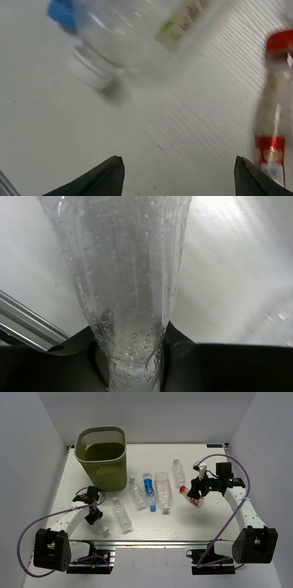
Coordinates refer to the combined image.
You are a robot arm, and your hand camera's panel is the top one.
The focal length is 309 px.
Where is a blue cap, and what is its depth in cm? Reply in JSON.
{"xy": [62, 12], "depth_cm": 29.0}
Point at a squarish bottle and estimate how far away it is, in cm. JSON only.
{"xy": [167, 8], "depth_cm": 22.8}
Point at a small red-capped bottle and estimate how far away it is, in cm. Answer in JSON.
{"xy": [291, 134], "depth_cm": 23.4}
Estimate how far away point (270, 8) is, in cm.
27.7
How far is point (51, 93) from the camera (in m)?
0.325
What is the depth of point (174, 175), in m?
0.300
